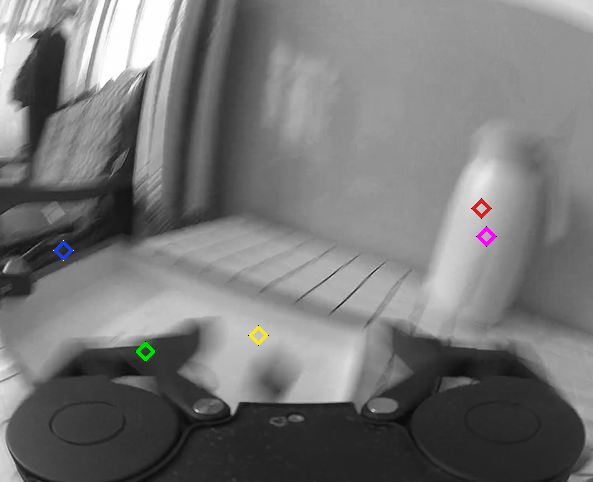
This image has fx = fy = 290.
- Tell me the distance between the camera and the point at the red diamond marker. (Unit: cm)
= 32.2
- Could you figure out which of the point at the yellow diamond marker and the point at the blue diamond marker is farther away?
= point at the blue diamond marker
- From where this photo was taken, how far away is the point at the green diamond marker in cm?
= 7.6
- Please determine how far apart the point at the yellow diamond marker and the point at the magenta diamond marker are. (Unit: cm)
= 29.9
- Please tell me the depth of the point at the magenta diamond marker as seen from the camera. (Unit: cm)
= 31.8
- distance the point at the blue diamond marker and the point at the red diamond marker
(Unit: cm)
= 90.0
